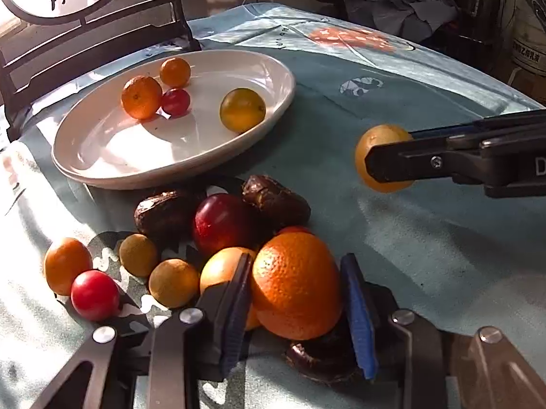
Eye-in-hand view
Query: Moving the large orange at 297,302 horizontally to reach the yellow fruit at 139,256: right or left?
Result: left
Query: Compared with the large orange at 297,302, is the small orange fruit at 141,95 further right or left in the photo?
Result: left
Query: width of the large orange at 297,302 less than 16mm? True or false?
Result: false
